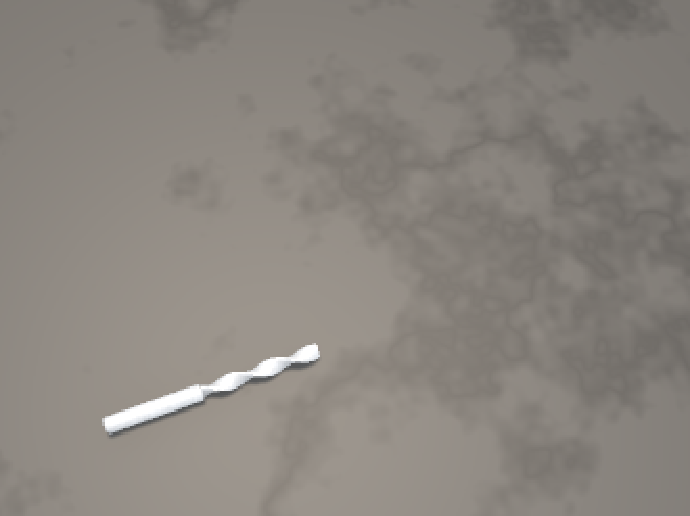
<question>Tell me the distance from the camera to the spot at x=590, y=5.</question>
<answer>25.6 cm.</answer>
<question>Range to the spot at x=67, y=360?</question>
<answer>20.7 cm.</answer>
<question>The spot at x=590, y=297 from the spot at x=590, y=5, distance?</question>
<answer>8.9 cm.</answer>
<question>Compute the depth of the spot at x=67, y=11 in camera coordinates.</question>
<answer>25.0 cm.</answer>
